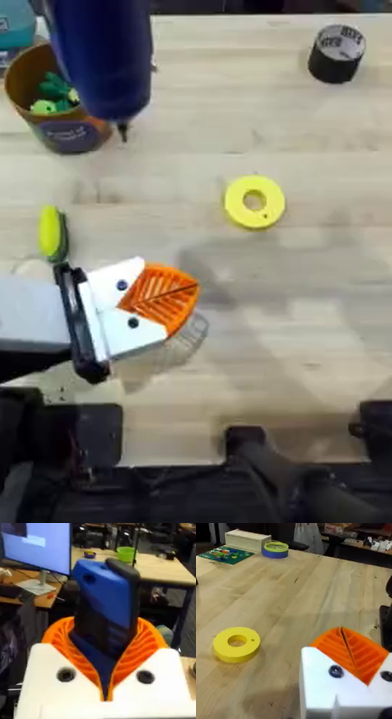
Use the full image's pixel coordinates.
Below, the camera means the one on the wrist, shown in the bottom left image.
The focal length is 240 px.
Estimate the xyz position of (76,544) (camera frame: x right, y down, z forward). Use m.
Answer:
(-0.278, -0.989, 3.085)

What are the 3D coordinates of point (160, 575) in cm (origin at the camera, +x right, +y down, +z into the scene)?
(62.3, -45.9, 242.5)

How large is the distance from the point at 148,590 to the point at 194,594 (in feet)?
5.652

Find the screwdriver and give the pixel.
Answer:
[105,603]

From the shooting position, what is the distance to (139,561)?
2851 millimetres

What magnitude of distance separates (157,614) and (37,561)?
1371 millimetres

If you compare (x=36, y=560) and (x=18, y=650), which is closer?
(x=18, y=650)

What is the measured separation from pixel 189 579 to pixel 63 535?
1.455 m

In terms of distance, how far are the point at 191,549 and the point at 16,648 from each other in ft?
18.732

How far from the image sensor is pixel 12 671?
82.8cm

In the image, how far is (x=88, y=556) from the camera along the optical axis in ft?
8.993

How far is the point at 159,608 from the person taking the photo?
2.510 m

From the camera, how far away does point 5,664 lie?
33.41 inches

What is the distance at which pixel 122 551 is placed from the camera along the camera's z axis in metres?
2.768

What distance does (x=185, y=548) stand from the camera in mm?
6106

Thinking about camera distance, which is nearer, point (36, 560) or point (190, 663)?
point (190, 663)

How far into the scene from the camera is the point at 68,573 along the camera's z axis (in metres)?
1.548
